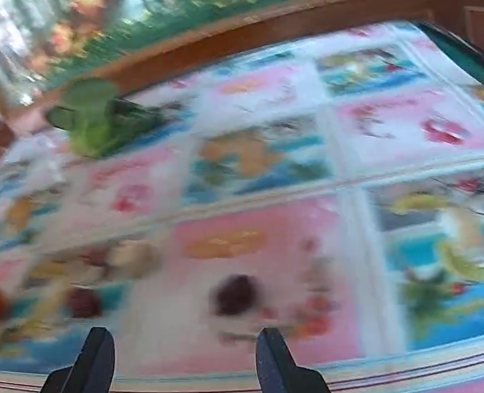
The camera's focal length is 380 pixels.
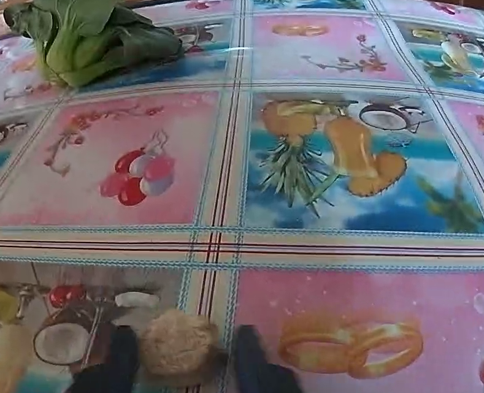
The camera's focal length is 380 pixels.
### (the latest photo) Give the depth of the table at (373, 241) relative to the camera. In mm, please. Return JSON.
{"estimate_mm": 154}

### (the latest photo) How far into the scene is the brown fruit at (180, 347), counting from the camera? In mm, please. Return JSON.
{"estimate_mm": 109}

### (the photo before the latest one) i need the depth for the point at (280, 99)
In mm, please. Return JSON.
{"estimate_mm": 428}

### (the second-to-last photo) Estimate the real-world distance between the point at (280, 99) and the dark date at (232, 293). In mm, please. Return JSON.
{"estimate_mm": 286}

